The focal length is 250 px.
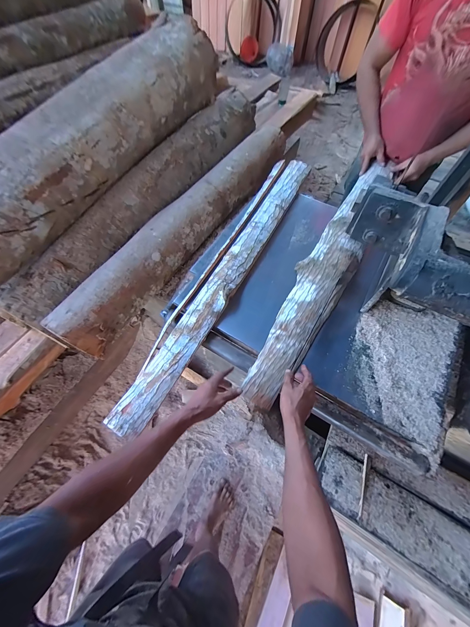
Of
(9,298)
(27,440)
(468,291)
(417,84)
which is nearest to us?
(468,291)

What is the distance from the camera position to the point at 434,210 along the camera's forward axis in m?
0.35

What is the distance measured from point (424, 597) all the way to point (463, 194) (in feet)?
5.11

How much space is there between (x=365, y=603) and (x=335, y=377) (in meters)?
1.28

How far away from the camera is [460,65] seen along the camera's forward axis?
0.76 metres

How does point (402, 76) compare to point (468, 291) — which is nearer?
point (468, 291)

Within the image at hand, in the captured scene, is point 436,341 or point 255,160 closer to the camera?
point 436,341

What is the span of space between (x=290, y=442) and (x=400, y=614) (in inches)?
47.97

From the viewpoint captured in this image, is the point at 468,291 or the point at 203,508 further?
the point at 203,508

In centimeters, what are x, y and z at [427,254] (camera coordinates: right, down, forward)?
(23.2, -7.2, 30.4)

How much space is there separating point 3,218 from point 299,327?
803 millimetres

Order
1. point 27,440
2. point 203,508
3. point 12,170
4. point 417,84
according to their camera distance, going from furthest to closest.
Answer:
point 203,508 → point 27,440 → point 417,84 → point 12,170

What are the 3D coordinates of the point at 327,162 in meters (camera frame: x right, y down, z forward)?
(0.866, -1.417, 2.362)

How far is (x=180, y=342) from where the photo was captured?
0.67m

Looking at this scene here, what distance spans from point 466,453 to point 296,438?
63.3cm

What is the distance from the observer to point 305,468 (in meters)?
0.42

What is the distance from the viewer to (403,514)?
68.9cm

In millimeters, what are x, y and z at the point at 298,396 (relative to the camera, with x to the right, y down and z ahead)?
(134, 175, 528)

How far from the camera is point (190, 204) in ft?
2.87

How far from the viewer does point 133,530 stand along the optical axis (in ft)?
3.65

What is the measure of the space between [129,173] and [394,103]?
98.4cm

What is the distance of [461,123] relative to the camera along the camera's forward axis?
2.889 ft

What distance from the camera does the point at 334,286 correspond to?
0.75m
